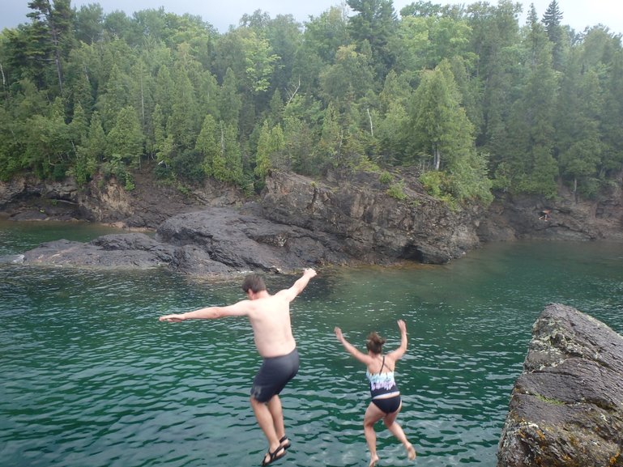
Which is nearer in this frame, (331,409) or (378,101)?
(331,409)

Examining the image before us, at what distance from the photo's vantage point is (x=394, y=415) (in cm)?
866

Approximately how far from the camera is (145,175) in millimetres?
58469

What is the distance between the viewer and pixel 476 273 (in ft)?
110

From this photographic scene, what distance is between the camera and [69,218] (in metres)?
58.8

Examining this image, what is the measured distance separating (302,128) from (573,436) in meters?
39.5

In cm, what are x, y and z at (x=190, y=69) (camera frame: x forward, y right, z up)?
(6800, -1858, 2531)

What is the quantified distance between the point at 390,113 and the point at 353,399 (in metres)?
37.3

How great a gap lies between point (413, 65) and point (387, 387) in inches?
2617

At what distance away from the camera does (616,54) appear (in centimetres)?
5316

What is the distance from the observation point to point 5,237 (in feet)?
138

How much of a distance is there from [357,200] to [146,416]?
90.7 feet

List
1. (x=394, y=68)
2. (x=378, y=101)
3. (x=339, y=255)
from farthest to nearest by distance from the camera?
1. (x=394, y=68)
2. (x=378, y=101)
3. (x=339, y=255)

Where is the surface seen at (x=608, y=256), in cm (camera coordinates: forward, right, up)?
(4041, 2712, -215)

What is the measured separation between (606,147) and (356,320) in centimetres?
4669

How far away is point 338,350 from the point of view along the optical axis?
58.7 feet

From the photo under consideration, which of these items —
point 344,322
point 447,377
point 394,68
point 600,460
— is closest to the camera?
point 600,460

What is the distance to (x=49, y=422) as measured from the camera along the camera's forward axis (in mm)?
11664

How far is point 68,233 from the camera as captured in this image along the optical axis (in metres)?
46.6

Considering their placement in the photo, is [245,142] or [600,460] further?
[245,142]

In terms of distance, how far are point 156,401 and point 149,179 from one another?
163 ft

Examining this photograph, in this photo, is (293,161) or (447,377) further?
(293,161)

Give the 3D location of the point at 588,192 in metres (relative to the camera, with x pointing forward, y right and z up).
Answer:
(52.06, 32.65, 4.87)
